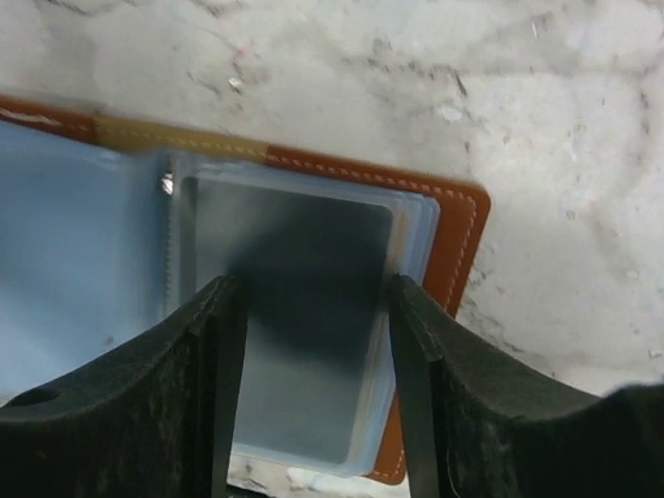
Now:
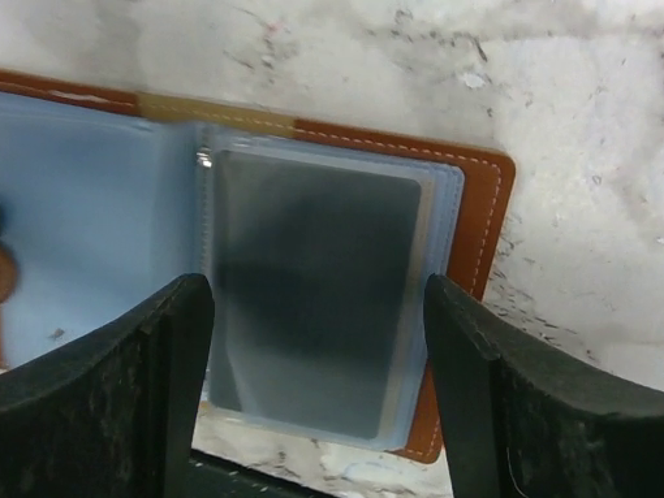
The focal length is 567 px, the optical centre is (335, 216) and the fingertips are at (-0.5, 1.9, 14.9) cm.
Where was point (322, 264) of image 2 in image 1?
[292, 296]
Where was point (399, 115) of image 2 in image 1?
[374, 145]
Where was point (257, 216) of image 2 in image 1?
[226, 242]
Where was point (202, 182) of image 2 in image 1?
[167, 207]
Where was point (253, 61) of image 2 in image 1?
[220, 85]
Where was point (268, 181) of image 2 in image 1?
[238, 207]
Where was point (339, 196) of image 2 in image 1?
[310, 224]
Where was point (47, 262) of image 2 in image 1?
[6, 284]
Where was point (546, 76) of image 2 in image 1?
[525, 112]
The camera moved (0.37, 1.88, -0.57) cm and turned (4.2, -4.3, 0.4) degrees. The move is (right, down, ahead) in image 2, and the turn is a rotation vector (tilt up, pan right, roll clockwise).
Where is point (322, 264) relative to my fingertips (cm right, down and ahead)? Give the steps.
In image 1: (292, 296)
Lens distortion: small
Corrected for the turn = (292, 296) rotated by (-4.2, 4.3, -0.4) degrees = (335, 339)
Shift in y = 339 − 264 = 75 px
Pixels from centre = 339 − 216 = 123 px
Depth = (focal length × move down − pixels from centre × move ahead) / shift = (567 × 1.88 − 123 × (-0.57)) / 75 = (1065.96 − (-70.11)) / 75 = 1136.07 / 75 = 15.1 cm
Right of the camera = (x − centre x) × depth / focal length = (322 − 335) × 15.1 / 567 = -0.3 cm
Down from the camera = (y − centre y) × depth / focal length = (264 − 216) × 15.1 / 567 = 1.3 cm
From the fingertips = (right, down, depth) − fingertips = (-0.3, 1.3, 15.1) − (-0.5, 1.9, 14.9) = (0.2, -0.6, 0.2) cm
Between the fingers? maybe
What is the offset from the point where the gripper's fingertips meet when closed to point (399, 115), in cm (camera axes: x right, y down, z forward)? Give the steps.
In image 1: (374, 145)
Lens distortion: small
Corrected for the turn = (374, 145) rotated by (-4.2, 4.3, -0.4) degrees = (416, 186)
Shift in y = 186 − 115 = 71 px
Pixels from centre = 186 − 216 = -30 px
Depth = (focal length × move down − pixels from centre × move ahead) / shift = (567 × 1.88 − (-30) × (-0.57)) / 71 = (1065.96 − 17.1) / 71 = 1048.86 / 71 = 14.8 cm
Right of the camera = (x − centre x) × depth / focal length = (399 − 335) × 14.8 / 567 = 1.7 cm
Down from the camera = (y − centre y) × depth / focal length = (115 − 216) × 14.8 / 567 = -2.6 cm
From the fingertips = (right, down, depth) − fingertips = (1.7, -2.6, 14.8) − (-0.5, 1.9, 14.9) = (2.2, -4.5, -0.1) cm
Between the fingers? no
